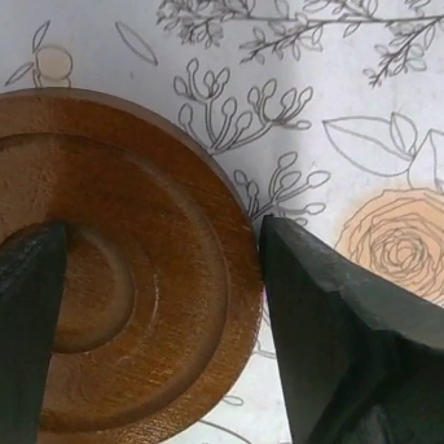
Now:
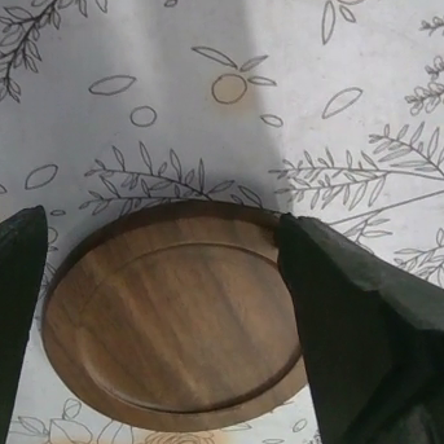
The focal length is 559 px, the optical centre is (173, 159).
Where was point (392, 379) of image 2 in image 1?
on the gripper
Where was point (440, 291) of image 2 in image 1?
on the gripper
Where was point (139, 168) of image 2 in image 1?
out of view
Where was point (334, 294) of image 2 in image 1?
on the gripper
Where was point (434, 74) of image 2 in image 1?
out of view
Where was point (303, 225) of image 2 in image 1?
on the gripper
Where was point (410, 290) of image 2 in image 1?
on the gripper
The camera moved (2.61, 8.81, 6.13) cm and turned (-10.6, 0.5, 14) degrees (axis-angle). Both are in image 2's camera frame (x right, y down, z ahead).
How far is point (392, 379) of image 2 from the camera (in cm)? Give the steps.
Match in image 1: it moves with the camera, so can't triangulate
Estimated depth ≈ 7.9 cm
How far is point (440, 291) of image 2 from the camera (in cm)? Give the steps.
Match in image 1: it moves with the camera, so can't triangulate
Estimated depth ≈ 9.1 cm
